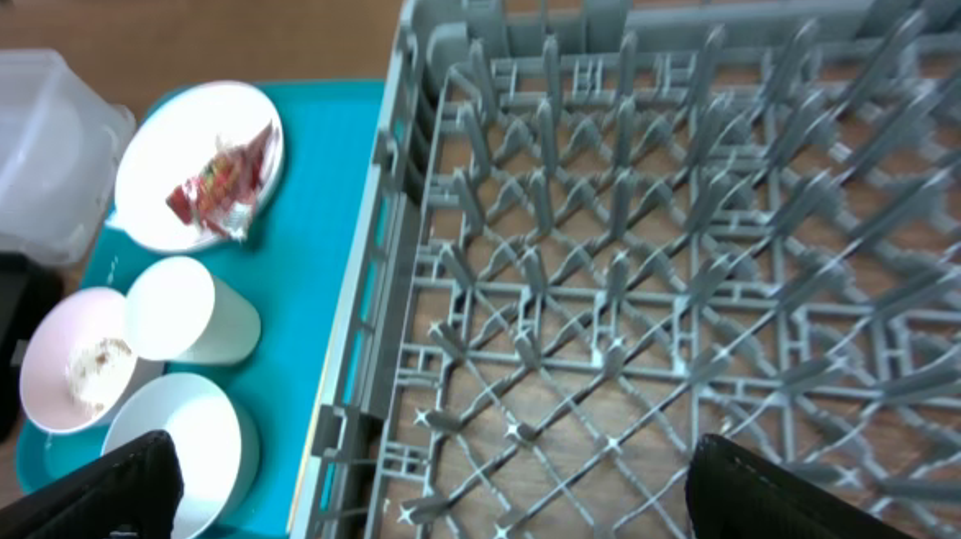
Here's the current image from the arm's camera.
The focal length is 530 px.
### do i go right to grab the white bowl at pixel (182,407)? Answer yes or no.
No

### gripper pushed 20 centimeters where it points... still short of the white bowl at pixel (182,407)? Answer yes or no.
Yes

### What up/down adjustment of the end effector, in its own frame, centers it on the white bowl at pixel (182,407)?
Down by 21.1 centimeters

